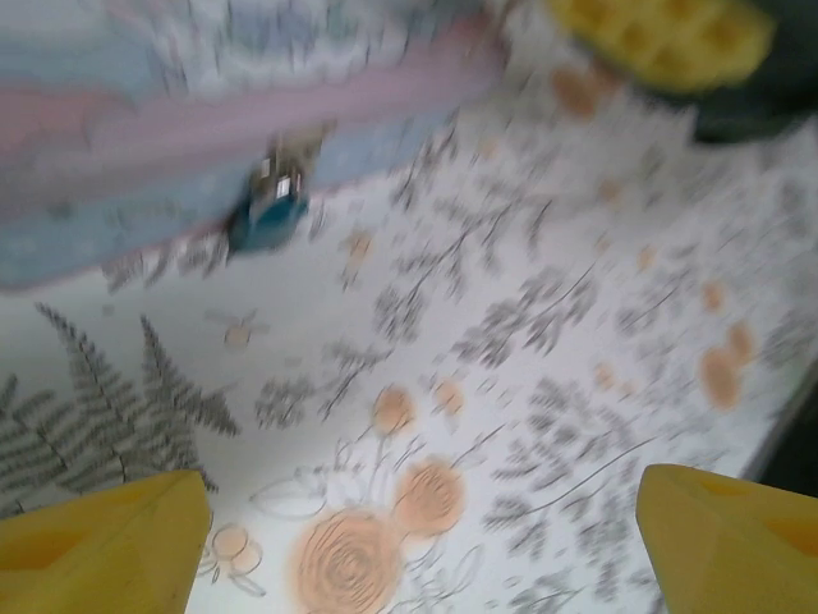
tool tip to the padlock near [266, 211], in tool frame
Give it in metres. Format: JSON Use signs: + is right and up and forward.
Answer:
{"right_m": -0.050, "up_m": 0.030, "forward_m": 0.089}
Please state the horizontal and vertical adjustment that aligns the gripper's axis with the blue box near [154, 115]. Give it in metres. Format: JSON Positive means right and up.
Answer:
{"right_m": -0.058, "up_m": 0.063}
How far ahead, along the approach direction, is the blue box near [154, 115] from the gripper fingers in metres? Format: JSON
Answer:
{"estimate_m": 0.044}
